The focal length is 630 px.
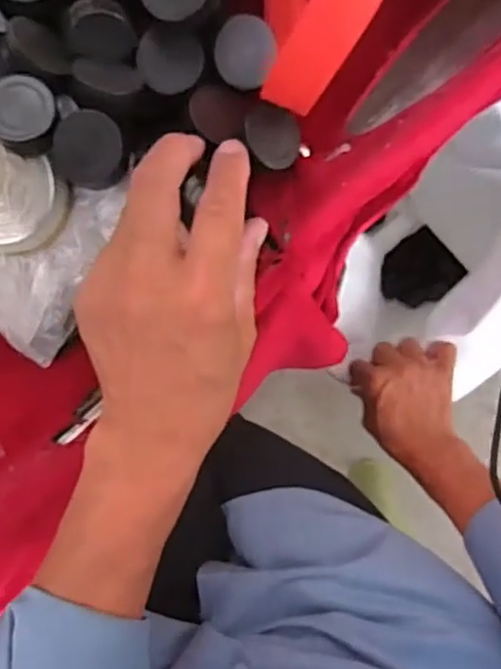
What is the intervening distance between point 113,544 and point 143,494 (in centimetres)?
2.9

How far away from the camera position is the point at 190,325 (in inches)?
10.66

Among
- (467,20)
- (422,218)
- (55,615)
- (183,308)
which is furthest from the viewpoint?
(422,218)

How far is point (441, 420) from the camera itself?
0.54 metres

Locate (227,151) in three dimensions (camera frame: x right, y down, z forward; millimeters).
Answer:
(-11, -86, 316)

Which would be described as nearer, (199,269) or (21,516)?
(199,269)

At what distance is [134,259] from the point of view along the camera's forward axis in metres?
0.28

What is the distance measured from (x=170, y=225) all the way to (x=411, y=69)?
6.22 inches

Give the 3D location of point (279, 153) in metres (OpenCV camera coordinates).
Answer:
(0.015, -0.089, 0.329)

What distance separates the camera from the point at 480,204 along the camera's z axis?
0.78 m

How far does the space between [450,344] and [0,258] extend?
40.8cm

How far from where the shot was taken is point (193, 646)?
41.5 cm

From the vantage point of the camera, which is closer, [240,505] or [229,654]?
[229,654]

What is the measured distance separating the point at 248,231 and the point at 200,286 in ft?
0.23

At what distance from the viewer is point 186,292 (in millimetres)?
270

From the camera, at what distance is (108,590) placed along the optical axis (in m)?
0.30

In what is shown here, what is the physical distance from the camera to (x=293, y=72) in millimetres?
285

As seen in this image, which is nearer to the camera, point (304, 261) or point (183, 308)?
point (183, 308)

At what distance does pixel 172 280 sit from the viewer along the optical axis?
0.27m

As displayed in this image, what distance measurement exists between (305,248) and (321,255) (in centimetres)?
3.1

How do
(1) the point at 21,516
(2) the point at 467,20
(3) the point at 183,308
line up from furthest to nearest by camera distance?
(1) the point at 21,516
(2) the point at 467,20
(3) the point at 183,308

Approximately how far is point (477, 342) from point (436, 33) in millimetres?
329

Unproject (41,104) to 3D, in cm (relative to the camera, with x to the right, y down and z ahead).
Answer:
(-9.7, -10.6, 31.4)
